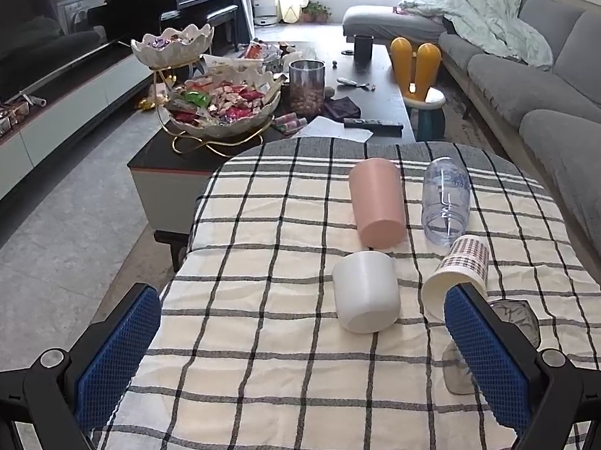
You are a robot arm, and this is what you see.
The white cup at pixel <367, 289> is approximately 6.4 centimetres in width.
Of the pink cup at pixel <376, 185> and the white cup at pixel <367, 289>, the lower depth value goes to the white cup.
